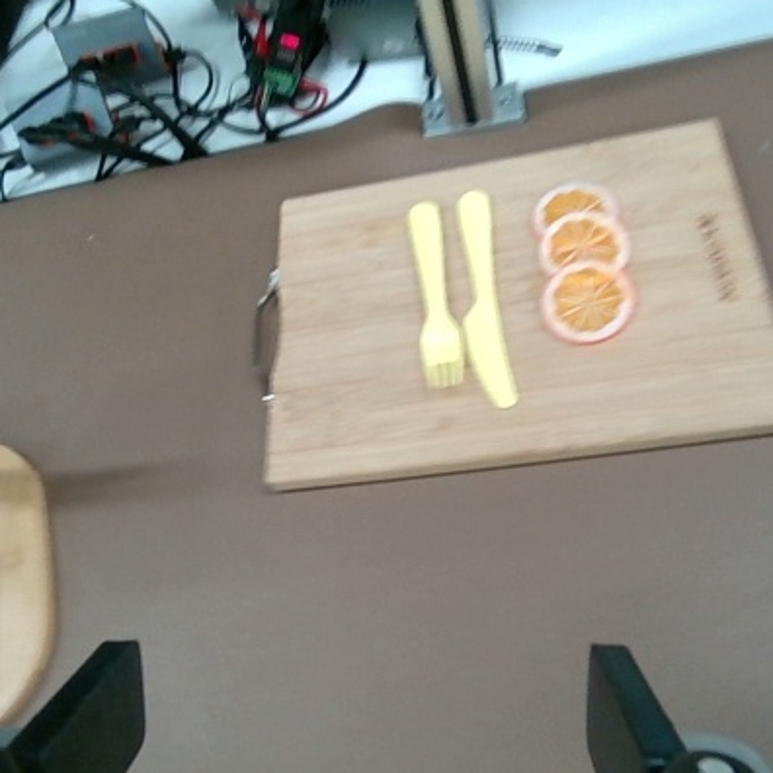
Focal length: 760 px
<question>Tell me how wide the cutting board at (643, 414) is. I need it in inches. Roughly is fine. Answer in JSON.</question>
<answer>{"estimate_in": 13}</answer>
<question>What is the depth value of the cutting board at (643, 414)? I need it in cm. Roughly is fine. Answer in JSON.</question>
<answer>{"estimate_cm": 45}</answer>
